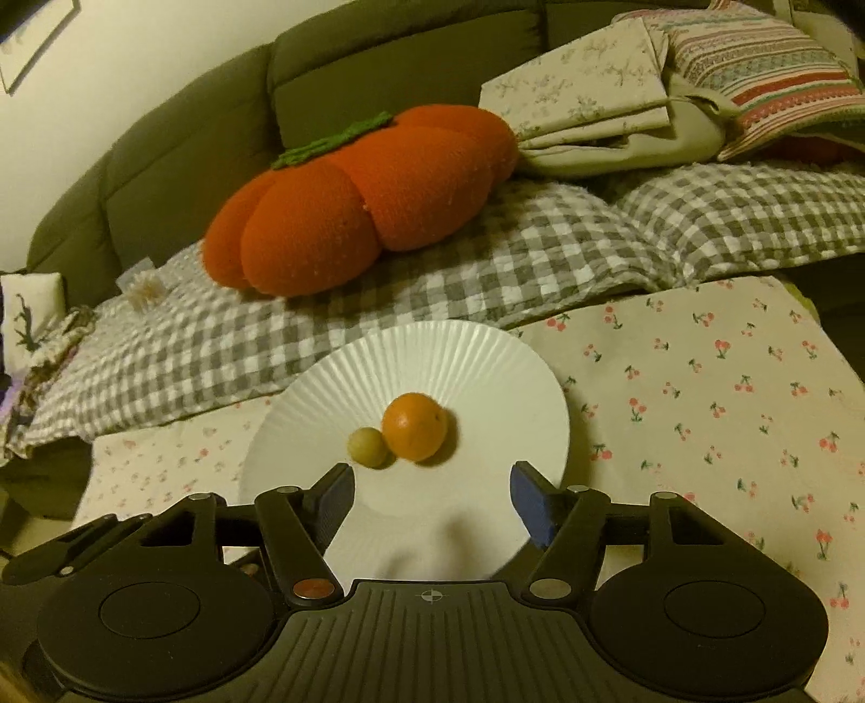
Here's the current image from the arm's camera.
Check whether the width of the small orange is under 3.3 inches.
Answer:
Yes.
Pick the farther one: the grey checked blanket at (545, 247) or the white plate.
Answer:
The grey checked blanket.
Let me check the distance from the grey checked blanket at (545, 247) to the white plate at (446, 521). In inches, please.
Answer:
9.3 inches.
